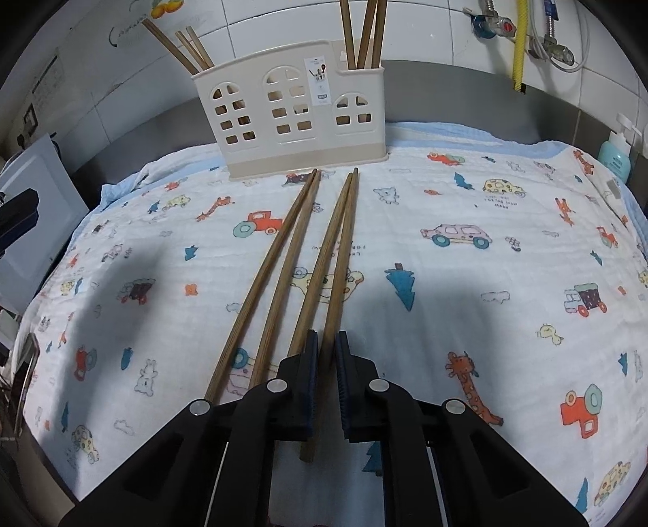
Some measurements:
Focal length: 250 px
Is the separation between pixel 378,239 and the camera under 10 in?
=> yep
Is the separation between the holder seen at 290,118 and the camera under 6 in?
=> nope
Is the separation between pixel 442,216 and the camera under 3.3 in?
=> nope
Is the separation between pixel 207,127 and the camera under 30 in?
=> yep
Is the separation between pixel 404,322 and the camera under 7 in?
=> yep
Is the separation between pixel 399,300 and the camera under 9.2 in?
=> yep
